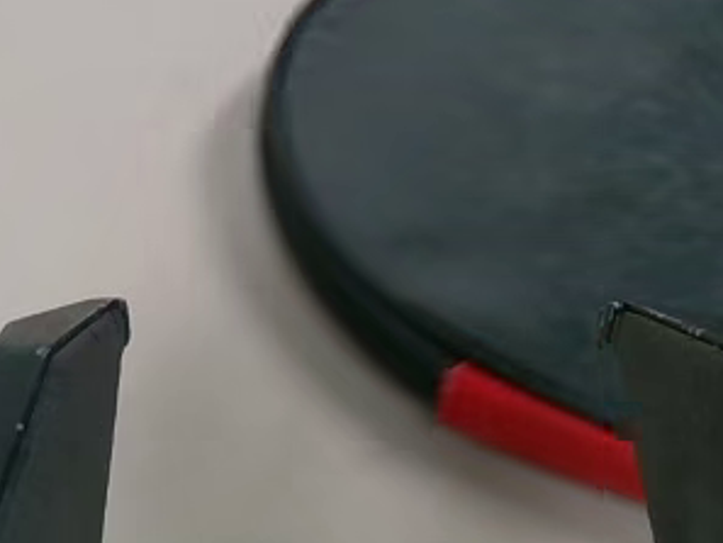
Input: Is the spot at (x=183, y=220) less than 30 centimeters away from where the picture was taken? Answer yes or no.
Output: yes
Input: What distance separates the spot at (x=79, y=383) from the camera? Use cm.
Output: approximately 8.1 centimeters
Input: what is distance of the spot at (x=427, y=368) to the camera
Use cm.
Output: approximately 17.5 centimeters
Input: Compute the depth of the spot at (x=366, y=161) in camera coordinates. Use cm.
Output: approximately 21.2 centimeters
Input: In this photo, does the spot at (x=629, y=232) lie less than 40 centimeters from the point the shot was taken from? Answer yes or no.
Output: yes
